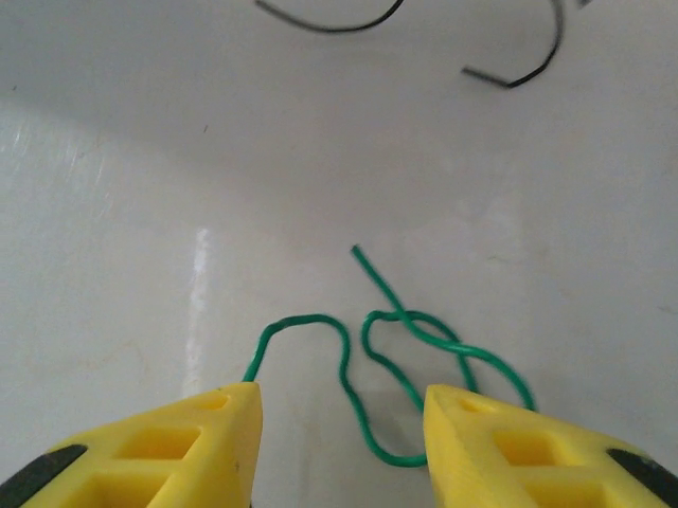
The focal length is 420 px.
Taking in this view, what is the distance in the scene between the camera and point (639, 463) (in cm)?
6.1

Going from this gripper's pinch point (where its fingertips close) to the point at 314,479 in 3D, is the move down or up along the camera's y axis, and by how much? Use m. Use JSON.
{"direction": "down", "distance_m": 0.033}

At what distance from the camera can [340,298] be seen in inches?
5.29

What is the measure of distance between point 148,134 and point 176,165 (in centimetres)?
2.0

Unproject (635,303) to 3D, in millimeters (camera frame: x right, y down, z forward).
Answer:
(87, 14, 120)

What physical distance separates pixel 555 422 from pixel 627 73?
0.409 feet

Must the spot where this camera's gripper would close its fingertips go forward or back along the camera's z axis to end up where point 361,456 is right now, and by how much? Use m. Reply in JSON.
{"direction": "forward", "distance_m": 0.028}

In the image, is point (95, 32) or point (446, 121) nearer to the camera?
point (446, 121)

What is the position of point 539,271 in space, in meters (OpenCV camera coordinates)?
(0.062, 0.005, 0.126)

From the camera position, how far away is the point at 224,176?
153mm

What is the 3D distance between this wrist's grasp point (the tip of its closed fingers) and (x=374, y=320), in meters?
0.040

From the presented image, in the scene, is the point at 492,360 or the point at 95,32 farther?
the point at 95,32

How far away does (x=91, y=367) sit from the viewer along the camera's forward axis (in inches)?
5.63

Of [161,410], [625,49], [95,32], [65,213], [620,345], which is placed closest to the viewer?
[161,410]

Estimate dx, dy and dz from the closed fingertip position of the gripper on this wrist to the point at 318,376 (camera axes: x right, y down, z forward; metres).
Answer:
(-0.007, 0.004, 0.036)

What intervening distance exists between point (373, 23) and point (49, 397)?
7.06 inches

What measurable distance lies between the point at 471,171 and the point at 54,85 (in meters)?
0.178

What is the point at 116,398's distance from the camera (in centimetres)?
13.9

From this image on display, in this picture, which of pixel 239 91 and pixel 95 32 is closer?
pixel 239 91

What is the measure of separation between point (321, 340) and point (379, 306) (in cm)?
2.1

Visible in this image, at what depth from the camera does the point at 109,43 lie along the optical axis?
0.178m

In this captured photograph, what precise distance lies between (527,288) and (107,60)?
0.188 meters

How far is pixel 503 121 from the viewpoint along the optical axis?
140 mm

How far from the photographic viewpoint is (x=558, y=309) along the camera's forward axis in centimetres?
12.3

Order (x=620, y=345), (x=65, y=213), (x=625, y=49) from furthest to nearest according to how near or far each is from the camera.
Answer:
(x=65, y=213) → (x=625, y=49) → (x=620, y=345)

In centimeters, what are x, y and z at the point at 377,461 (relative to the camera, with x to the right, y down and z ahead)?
(1.2, 6.1, 12.1)

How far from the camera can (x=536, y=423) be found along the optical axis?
7.2cm
